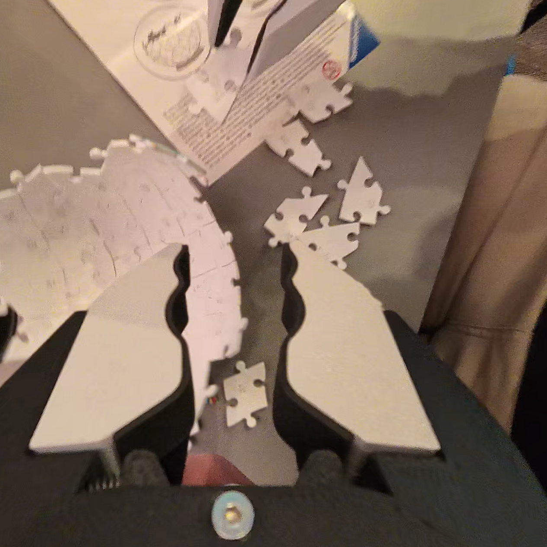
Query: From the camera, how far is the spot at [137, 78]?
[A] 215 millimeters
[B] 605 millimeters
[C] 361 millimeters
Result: [A]
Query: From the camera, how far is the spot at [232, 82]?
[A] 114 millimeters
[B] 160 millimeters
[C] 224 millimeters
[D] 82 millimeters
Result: [B]
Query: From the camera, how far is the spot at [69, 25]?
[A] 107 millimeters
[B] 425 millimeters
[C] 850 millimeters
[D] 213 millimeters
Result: [D]
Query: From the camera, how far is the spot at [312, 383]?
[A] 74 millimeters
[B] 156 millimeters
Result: [A]
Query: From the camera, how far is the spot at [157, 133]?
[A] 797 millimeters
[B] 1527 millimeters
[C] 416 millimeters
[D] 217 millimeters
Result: [D]
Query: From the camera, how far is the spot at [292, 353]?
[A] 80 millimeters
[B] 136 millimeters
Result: [A]
